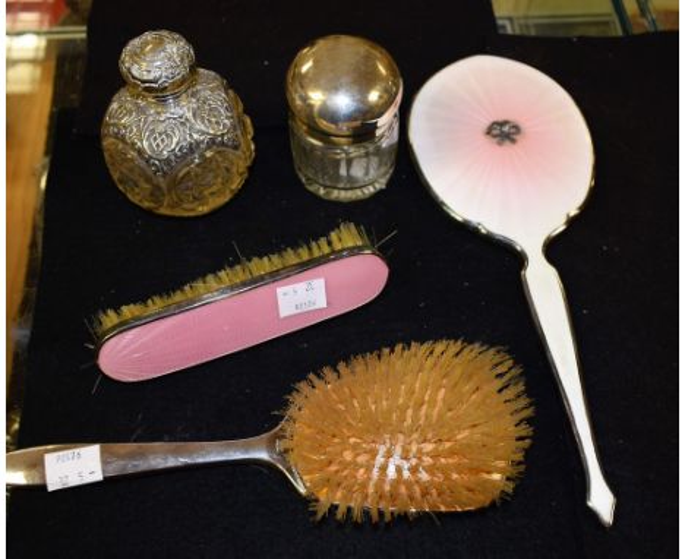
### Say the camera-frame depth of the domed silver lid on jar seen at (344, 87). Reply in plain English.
That's 20.4 inches.

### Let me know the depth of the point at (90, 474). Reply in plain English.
20.2 inches.

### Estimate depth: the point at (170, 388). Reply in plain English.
I'd estimate 21.6 inches.

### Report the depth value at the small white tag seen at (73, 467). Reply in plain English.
About 20.2 inches.

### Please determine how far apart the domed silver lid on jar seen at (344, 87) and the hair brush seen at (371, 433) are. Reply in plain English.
Around 6.0 inches.

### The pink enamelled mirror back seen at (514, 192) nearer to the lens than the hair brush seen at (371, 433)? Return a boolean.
False

